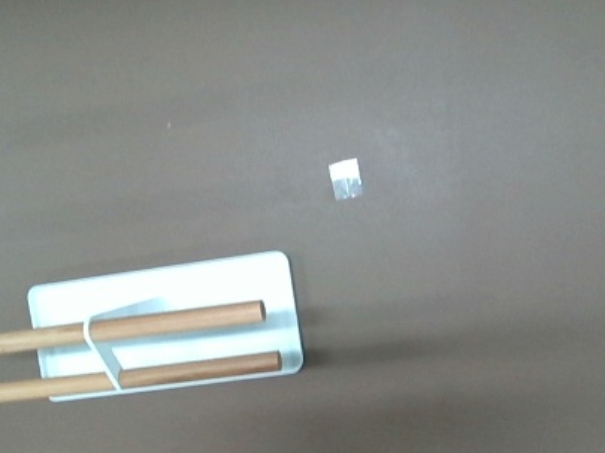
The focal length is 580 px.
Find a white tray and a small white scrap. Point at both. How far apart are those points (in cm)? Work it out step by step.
White tray: at (217, 278), depth ≈ 50.2 cm
Small white scrap: at (348, 180), depth ≈ 48.9 cm
Gap in the image plane ≈ 14.1 cm
Depth gap = 50.2 - 48.9 = 1.3 cm
Total distance = √(gap in the image plane² + depth gap²) = √(14.1² + 1.3²) = 14.2 cm
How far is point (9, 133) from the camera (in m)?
0.514
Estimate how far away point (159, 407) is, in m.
0.520
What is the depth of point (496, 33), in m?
0.469
